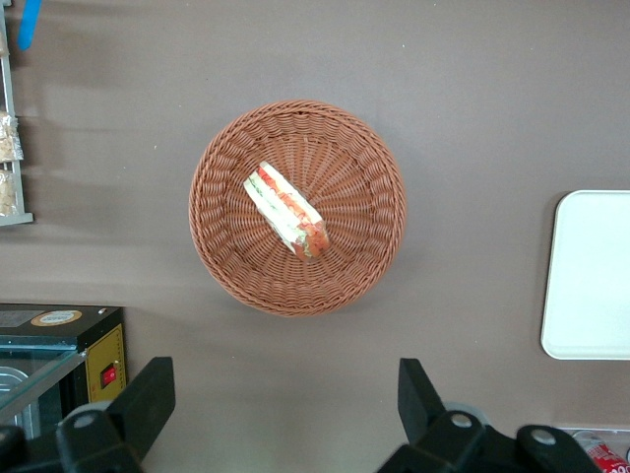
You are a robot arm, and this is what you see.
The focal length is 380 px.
Operator: What is the forward (approach-axis) distance from the jaw tips to the round reddish-brown basket at (363, 198)? Tell me briefly.
Robot: About 404 millimetres along the axis.
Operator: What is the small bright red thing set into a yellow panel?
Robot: A switch
Operator: How far to the side of the end effector does the sandwich at (284, 210) lie? Tell me briefly.
Robot: Best guess: 26 millimetres left.
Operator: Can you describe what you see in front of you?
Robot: I see a wrapped sandwich in a round woven basket on a grey surface, with a white rectangular tray or board to the right, a black and yellow machine at the lower left, part of a rack holding bagged items at the upper left, and black gripper parts along the bottom.
Operator: With depth held fixed, what translation aligns the gripper with the round reddish-brown basket at (363, 198)? Tell me briefly.
Robot: You'd go 81 millimetres right and 49 millimetres up.
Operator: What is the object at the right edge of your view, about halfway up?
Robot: A white rectangular tray or board
